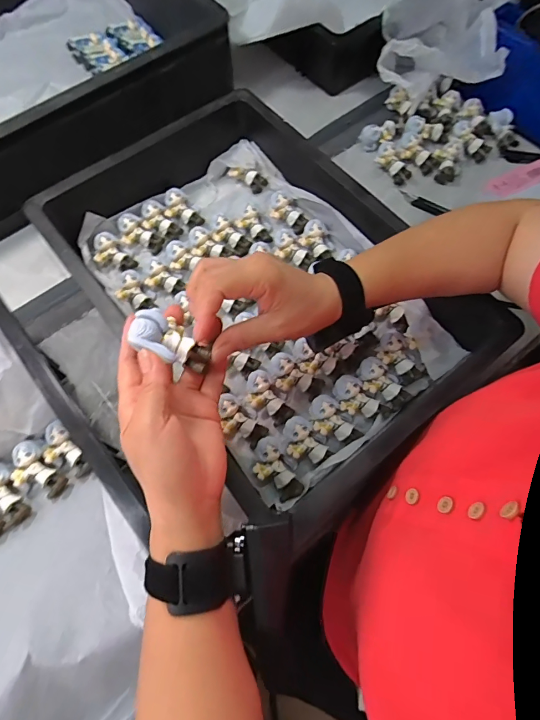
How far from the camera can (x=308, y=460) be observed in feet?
1.355

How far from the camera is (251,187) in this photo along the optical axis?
54.5 centimetres

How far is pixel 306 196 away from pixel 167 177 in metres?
0.224

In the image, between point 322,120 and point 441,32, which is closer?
point 441,32

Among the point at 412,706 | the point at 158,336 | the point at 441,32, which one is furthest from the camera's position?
the point at 441,32

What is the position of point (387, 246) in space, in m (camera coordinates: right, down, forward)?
(0.099, -0.096, 0.343)

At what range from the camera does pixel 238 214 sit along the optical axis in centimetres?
52.6

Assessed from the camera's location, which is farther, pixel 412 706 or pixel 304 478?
pixel 304 478

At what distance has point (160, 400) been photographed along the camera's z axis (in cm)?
27.0

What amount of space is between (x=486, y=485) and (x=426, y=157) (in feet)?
1.447

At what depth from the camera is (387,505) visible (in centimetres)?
32.5

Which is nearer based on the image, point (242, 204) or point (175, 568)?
point (175, 568)

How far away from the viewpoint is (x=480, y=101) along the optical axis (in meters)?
0.518

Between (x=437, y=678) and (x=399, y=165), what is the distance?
20.96 inches

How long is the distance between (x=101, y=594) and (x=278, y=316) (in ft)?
0.892

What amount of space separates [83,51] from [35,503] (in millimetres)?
650

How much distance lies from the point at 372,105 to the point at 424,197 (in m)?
0.177

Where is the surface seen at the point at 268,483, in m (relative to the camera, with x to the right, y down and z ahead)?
(-0.002, 0.123, 0.401)

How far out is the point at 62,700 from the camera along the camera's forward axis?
0.321 m

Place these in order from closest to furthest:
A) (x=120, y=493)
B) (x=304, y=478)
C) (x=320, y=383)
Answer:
(x=120, y=493) → (x=304, y=478) → (x=320, y=383)

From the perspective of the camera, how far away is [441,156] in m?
0.525

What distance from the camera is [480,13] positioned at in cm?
47.2

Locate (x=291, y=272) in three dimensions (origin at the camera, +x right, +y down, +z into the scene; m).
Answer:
(0.016, -0.067, 0.310)
